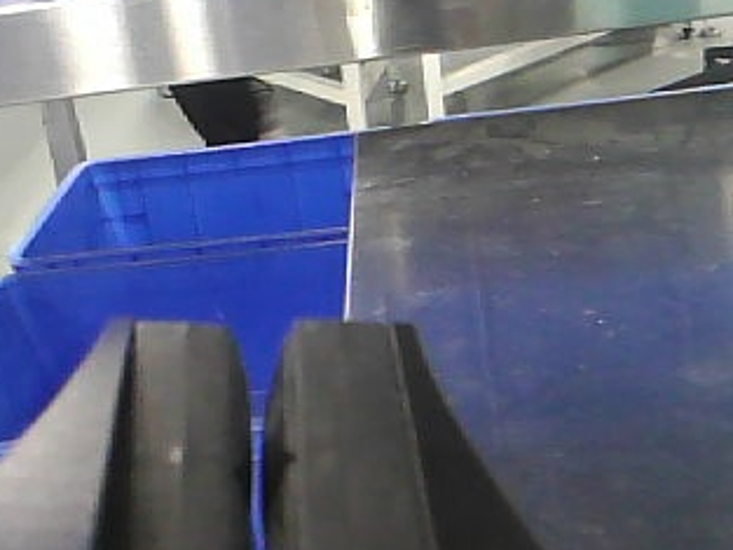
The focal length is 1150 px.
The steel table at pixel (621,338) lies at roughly 0.453 metres from the camera.
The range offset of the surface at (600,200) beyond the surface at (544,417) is 0.154 metres.
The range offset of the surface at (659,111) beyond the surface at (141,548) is 0.575 metres.
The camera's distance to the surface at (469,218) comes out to 0.562 metres.
